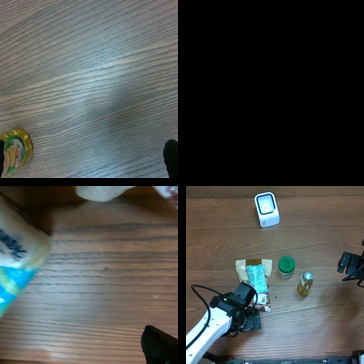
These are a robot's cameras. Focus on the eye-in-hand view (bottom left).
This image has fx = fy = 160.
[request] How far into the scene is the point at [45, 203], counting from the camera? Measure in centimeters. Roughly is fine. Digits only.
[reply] 9
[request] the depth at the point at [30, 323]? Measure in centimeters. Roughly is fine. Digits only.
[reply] 14
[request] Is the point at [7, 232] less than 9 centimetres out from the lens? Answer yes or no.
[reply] Yes.
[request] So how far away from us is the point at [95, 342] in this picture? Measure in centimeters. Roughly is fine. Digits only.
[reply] 17
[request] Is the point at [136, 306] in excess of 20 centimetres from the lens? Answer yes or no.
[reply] No.
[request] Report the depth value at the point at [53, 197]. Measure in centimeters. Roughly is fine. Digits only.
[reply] 9
